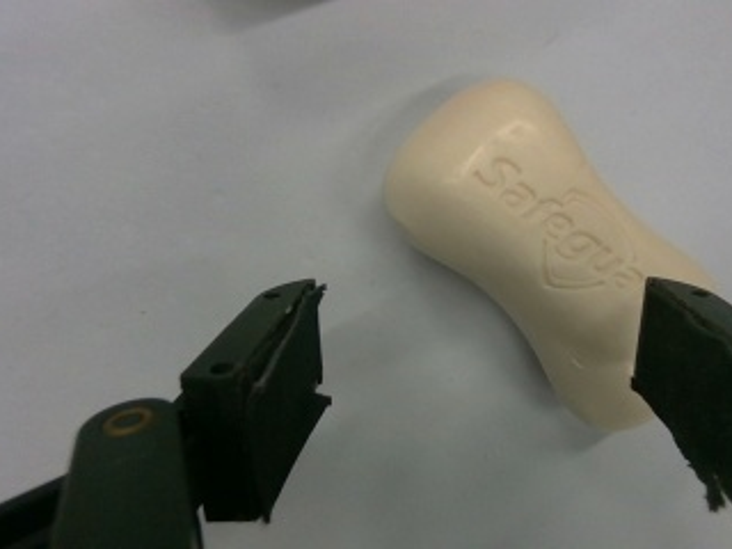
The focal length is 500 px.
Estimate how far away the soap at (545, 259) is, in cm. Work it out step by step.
True span ≈ 4.0 cm
Edge pixels: (499, 304), (613, 195)
Apparent span = √((613 − 499)² + (304 − 195)²) = 158 px
Depth = focal length × true span / apparent span = 500 × 4.0 / 158 = 12.7 cm
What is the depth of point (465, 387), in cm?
13.8
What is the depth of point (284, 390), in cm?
7.7
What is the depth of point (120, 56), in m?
0.129
